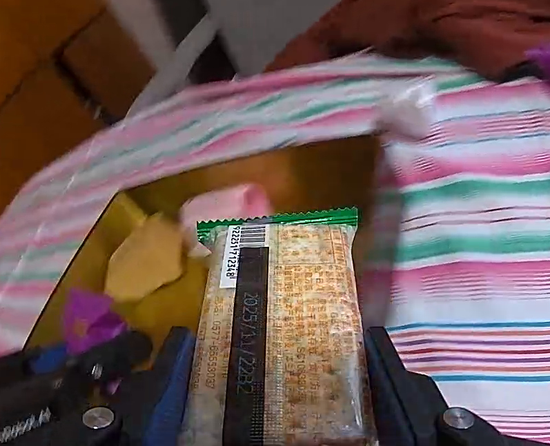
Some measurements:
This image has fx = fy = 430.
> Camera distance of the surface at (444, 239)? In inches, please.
9.6 in
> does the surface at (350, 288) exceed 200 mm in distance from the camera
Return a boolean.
false
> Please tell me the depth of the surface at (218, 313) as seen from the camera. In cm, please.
11.7 cm
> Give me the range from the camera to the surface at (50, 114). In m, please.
1.086 m
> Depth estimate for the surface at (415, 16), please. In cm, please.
35.8 cm
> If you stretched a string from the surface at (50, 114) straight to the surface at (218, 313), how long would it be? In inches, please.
47.6 in
